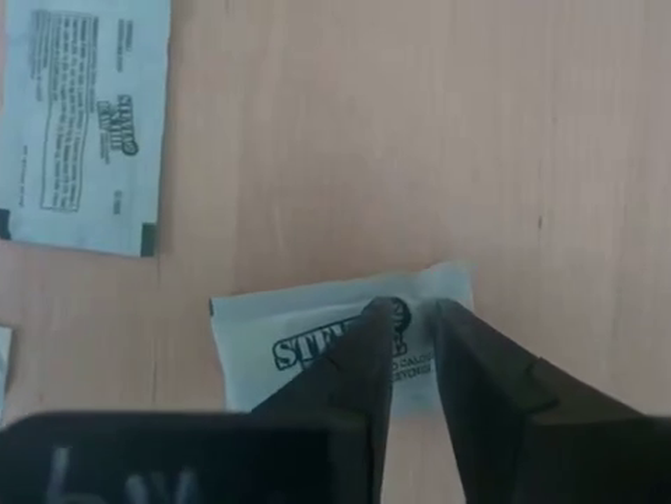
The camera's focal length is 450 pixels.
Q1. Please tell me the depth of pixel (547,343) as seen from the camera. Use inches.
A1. Somewhere near 4.2 inches.

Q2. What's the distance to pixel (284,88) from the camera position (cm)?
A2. Maybe 9.8 centimeters.

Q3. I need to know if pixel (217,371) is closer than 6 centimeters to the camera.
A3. No

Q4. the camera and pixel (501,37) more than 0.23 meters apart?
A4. No

